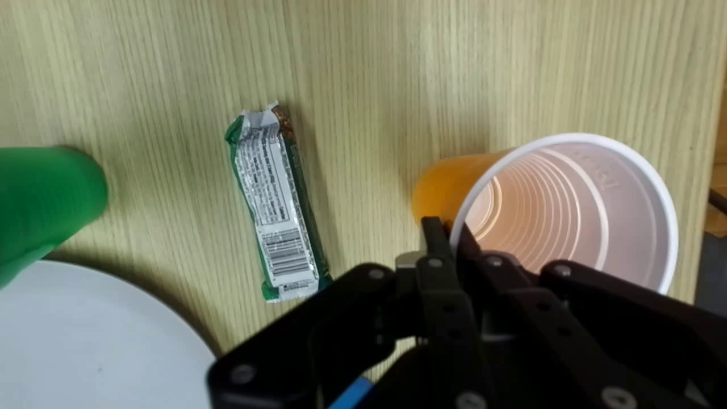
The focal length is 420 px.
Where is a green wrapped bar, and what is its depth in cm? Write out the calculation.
Pixel: (275, 210)
Opposite edges: (249, 209), (308, 195)
Size in the image = sqrt((308 - 249)^2 + (209 - 195)^2) = 61 px
Physical size ≈ 4.0 cm
Distance = focal length * physical size / size in the image = 420 * 4.0 / 61 = 27.5 cm
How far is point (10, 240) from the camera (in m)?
0.20
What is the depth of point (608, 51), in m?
0.27
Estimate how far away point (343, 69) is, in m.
0.28
